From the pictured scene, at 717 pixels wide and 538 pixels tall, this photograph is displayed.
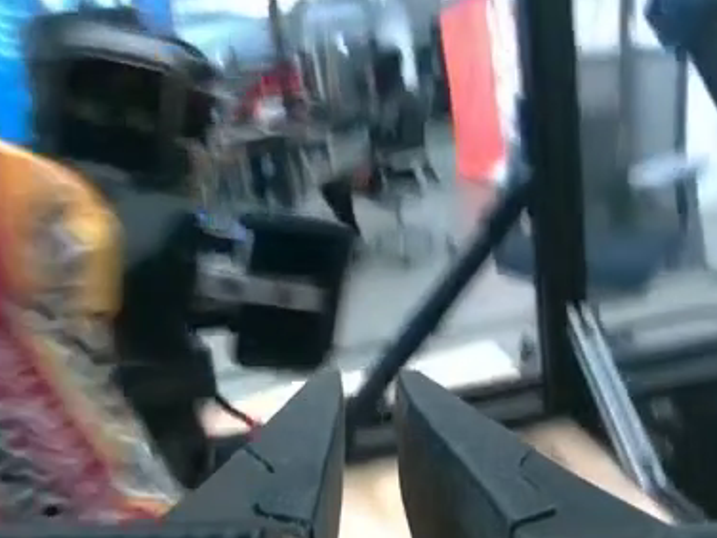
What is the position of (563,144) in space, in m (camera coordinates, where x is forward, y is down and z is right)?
(0.508, -0.099, 0.162)

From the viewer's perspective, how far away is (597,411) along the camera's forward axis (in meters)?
0.55

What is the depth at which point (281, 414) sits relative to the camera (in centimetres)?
8.4

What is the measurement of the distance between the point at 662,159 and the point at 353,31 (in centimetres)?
263.4

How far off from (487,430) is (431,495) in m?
0.01

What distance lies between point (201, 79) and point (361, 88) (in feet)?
13.77

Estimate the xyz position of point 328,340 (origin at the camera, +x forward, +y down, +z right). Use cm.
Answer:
(23.5, 2.7, -1.2)

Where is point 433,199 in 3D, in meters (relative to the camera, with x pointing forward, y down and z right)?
(4.465, -0.492, 0.524)

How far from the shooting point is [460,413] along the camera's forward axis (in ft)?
0.28

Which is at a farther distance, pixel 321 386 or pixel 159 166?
pixel 159 166

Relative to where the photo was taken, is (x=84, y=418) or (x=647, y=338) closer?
(x=84, y=418)

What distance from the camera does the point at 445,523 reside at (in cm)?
7.7

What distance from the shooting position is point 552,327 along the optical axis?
55.8cm

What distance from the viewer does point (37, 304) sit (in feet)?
0.36

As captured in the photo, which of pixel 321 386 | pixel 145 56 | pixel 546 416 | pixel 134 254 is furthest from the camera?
pixel 546 416

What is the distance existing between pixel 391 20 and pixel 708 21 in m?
3.96

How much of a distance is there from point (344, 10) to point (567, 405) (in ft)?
13.41

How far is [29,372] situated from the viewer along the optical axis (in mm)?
110

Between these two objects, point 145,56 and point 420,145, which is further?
point 420,145

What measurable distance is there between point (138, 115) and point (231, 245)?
0.194ft

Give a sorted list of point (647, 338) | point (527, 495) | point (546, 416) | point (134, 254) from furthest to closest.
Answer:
point (647, 338) > point (546, 416) > point (134, 254) > point (527, 495)

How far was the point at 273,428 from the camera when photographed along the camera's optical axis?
0.260ft

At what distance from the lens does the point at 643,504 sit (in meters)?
0.46
